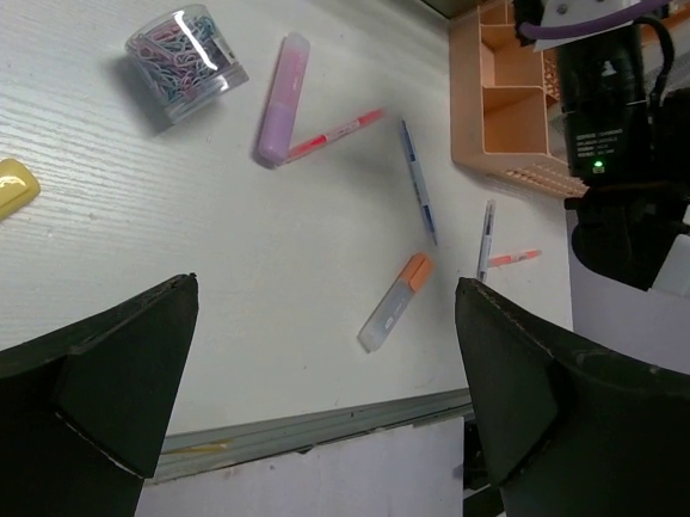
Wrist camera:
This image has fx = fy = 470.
Which side of the yellow highlighter seen at column 6, row 188, right or left from the camera's view, is nearer to the purple highlighter seen at column 295, row 51 for a hand to reach in?
Answer:
right
To bring the yellow highlighter seen at column 6, row 188 and the gripper together by moving only the gripper, which way should it go in the camera view: right or left?
Answer:
left
Which gripper side, right or left, should face the slim blue-and-white pen seen at column 412, row 158 for a sideways push, as the camera sees it?
Answer:
right
Which wording, closer to or farther from, turns 'the purple highlighter seen at column 295, row 51 is ___ the lens than the yellow highlighter seen at column 6, row 188' into an incorrect statement?
Answer:
closer to
If a grayscale depth render shows close things white and distant things black, which would be blacker, the purple highlighter seen at column 295, row 51 or the yellow highlighter seen at column 6, row 188?
Answer:
the purple highlighter
A gripper sweeps horizontally across the image from the left edge to the right edge. Which does it pass first, the slim blue-and-white pen seen at column 412, row 158 or the purple highlighter seen at column 295, row 51?
Answer:
the purple highlighter
